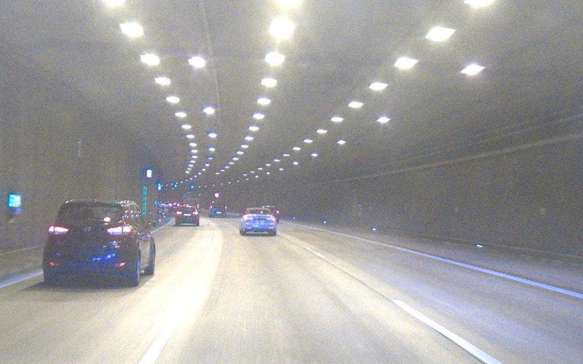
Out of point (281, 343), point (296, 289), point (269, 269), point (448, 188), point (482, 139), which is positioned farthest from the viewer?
point (448, 188)

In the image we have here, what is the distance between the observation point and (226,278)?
1723 centimetres

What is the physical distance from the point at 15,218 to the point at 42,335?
511 inches

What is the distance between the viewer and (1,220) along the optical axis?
2054cm

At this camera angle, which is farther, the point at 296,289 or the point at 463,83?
the point at 463,83

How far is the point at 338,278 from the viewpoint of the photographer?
17.4 m

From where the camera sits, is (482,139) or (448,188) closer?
(482,139)

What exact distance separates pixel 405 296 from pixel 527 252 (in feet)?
43.3

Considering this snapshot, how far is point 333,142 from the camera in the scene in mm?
45985

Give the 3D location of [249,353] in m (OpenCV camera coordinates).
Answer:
(-0.44, 1.72, 8.52)

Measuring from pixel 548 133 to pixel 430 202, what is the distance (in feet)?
50.4

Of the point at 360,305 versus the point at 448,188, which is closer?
the point at 360,305

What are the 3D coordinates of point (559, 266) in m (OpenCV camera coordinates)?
(7.02, 2.13, 21.49)

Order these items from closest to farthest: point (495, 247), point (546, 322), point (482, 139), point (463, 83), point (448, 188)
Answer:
point (546, 322) < point (463, 83) < point (495, 247) < point (482, 139) < point (448, 188)

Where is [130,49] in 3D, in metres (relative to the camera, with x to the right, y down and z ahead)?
(-4.02, -3.15, 20.36)

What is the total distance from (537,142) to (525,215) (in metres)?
2.91

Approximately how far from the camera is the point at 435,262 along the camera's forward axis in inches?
901

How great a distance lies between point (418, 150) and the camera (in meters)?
45.3

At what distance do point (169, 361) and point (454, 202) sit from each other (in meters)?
31.1

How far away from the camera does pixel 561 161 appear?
25.7 metres

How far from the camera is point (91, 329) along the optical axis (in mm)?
10155

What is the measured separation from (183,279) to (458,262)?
30.4 ft

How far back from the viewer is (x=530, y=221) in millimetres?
28314
